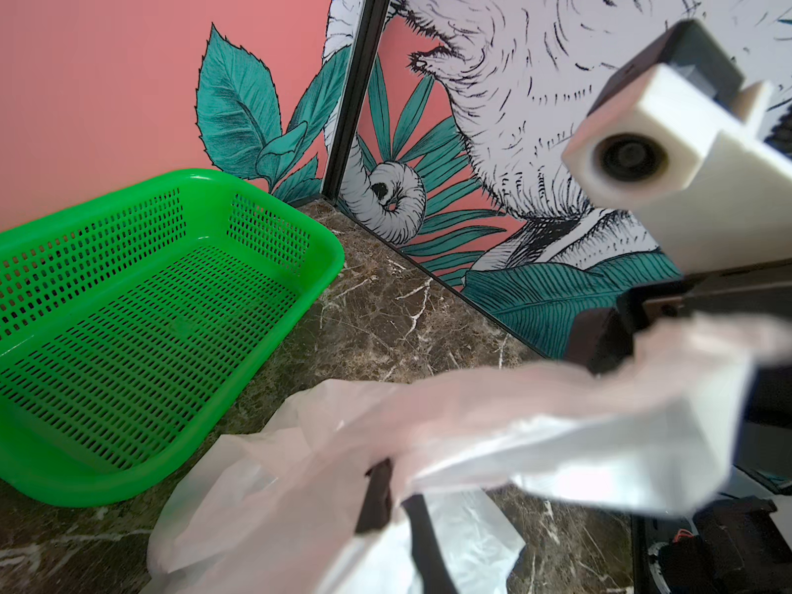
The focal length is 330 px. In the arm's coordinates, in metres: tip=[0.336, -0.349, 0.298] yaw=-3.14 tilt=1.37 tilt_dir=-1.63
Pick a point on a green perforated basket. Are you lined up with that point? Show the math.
Green perforated basket: pixel (126, 329)
Spot straight below the gripper: below the picture
Gap right in the picture ≈ -0.235 m
Gap up in the picture ≈ 0.229 m
Picture right, in the arm's axes = (cos(yaw), sin(yaw)) = (cos(-3.14), sin(-3.14)) = (-1.000, -0.002)
Picture up, in the arm's axes = (-sin(yaw), cos(yaw)) = (0.002, -1.000)
Move = gap right × picture right + gap up × picture up = -0.235 × (-1.000, -0.002) + 0.229 × (0.002, -1.000) = (0.235, -0.229) m
Target = tip + move = (0.336, -0.349) + (0.235, -0.229) = (0.571, -0.578) m
Distance to move = √(0.235² + (-0.229)²) = 0.328 m
Lined up (within 0.02 m)? 0.328 ≥ 0.02, so no
